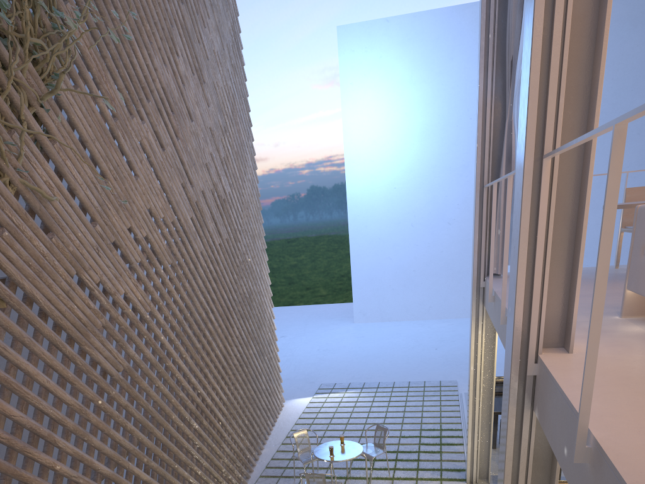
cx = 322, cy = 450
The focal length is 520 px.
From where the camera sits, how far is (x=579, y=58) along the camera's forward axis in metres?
1.21

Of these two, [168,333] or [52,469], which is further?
[168,333]

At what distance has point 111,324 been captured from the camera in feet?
6.71

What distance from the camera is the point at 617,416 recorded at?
0.99 meters

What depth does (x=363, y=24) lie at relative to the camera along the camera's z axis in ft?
25.3

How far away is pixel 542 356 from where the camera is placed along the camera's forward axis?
142cm

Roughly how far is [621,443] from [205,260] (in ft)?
9.58

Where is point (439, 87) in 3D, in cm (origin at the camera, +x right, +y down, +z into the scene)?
(178, -550, 785)

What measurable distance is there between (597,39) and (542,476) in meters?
1.13

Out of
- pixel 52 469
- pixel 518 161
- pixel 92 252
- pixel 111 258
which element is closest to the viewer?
pixel 518 161

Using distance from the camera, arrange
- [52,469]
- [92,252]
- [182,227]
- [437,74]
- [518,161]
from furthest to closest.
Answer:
[437,74]
[182,227]
[92,252]
[52,469]
[518,161]

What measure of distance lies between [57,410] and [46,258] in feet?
1.60

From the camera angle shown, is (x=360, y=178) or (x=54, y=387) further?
(x=360, y=178)

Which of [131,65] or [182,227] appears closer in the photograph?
[131,65]

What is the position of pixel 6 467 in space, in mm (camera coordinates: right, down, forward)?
(-879, 48, 1442)

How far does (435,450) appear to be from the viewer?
4.20 m

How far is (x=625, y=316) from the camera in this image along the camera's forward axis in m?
1.76

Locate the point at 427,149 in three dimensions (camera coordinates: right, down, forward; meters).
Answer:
(1.66, -4.77, 8.21)

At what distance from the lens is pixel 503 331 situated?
2.20 metres

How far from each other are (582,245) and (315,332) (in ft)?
26.3

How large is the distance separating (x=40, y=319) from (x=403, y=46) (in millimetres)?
8559

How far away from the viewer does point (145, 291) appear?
8.25ft

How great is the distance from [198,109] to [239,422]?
78.5 inches
